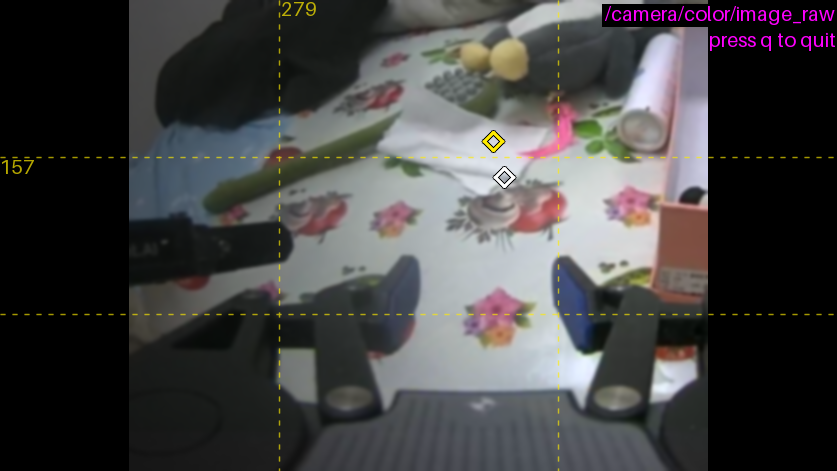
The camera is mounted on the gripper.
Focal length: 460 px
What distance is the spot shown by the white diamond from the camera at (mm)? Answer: 501 mm
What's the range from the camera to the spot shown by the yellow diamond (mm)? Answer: 552 mm
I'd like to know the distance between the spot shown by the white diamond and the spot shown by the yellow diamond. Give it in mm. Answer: 73 mm
